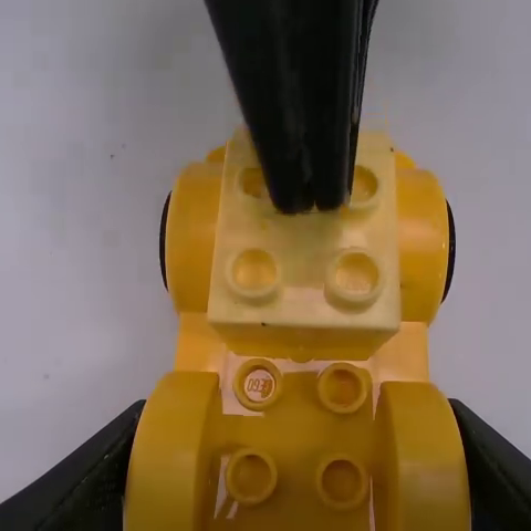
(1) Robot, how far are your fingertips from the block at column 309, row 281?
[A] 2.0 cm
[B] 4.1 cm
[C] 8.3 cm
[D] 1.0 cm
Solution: B
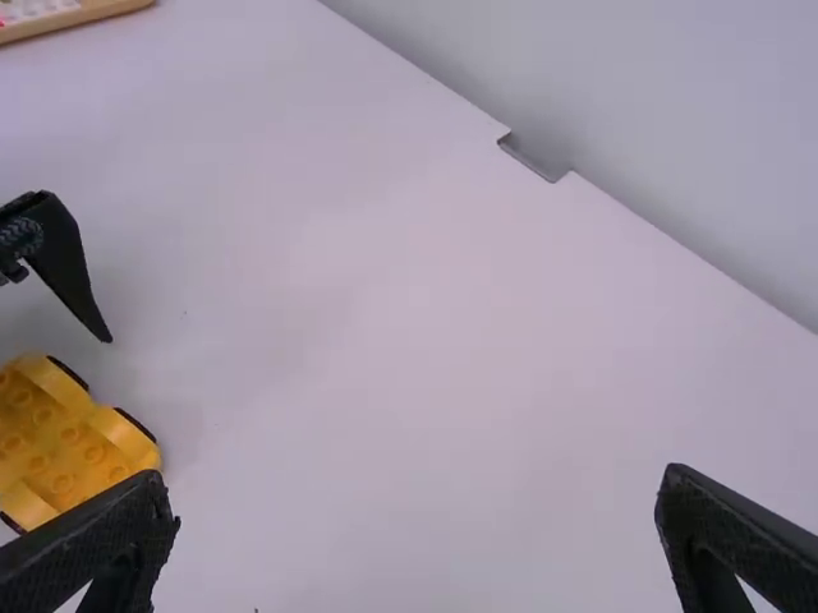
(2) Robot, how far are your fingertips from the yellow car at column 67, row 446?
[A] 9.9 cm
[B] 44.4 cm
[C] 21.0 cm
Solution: C
